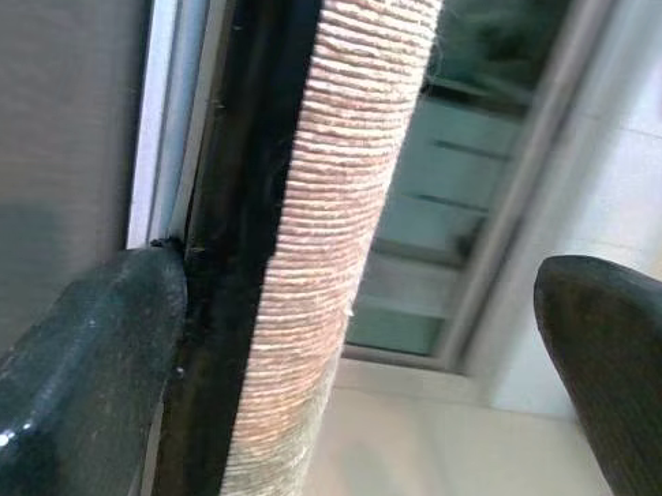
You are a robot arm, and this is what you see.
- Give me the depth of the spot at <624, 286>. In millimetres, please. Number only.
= 79
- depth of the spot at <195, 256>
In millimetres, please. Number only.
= 100
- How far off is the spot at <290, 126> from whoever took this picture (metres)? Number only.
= 0.089
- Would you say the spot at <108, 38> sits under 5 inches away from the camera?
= Yes
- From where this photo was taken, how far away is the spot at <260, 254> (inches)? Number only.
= 3.9
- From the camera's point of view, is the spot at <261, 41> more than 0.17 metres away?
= No
